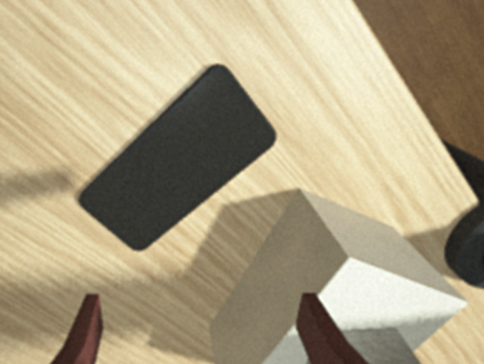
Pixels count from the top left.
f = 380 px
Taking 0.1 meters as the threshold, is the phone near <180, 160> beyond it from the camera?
Yes
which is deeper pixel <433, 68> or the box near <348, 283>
pixel <433, 68>
